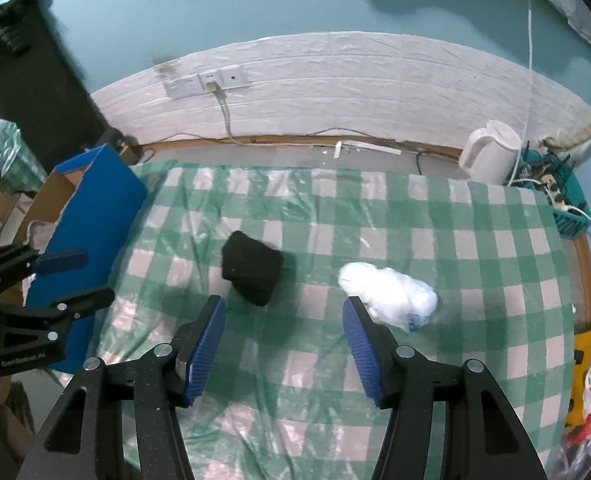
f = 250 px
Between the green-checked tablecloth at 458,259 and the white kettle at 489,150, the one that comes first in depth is the green-checked tablecloth.
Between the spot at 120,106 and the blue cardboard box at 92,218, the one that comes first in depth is the blue cardboard box at 92,218.
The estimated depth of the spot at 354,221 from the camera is 28 cm.
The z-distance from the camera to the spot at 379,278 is 21 cm.
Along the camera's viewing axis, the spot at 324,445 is 17 cm out.
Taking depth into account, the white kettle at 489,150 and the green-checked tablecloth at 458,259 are 49 cm apart.
